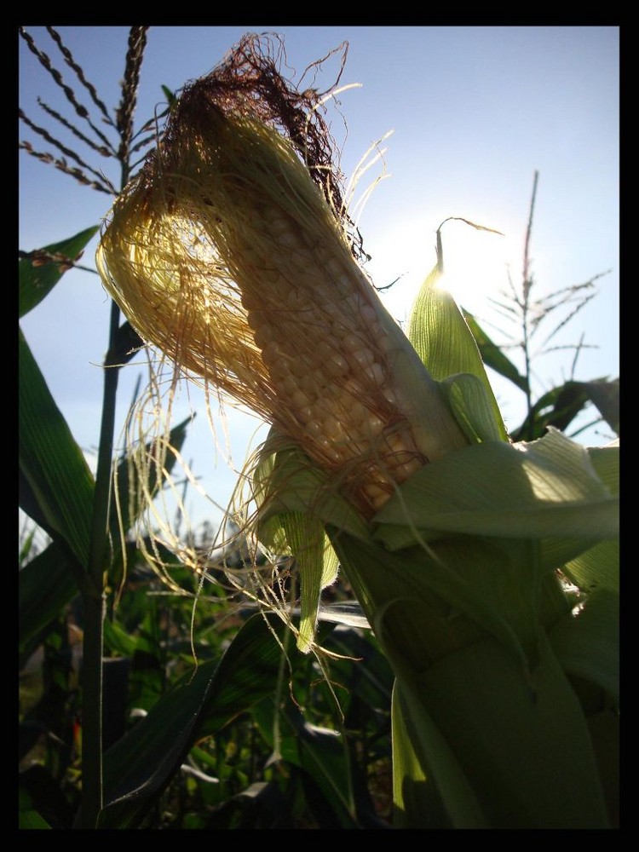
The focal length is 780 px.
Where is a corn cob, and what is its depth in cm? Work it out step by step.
Position in the image: (271, 301)
Opposite edges: (155, 154), (411, 471)
Size in pixels = √((411 - 155)² + (471 - 154)²) = 407 px
Real size ≈ 13.0 cm
Distance = focal length · real size / size in pixels = 780 · 13.0 / 407 = 24.9 cm
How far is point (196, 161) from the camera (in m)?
0.253
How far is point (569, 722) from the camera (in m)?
0.198
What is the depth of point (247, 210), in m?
0.251
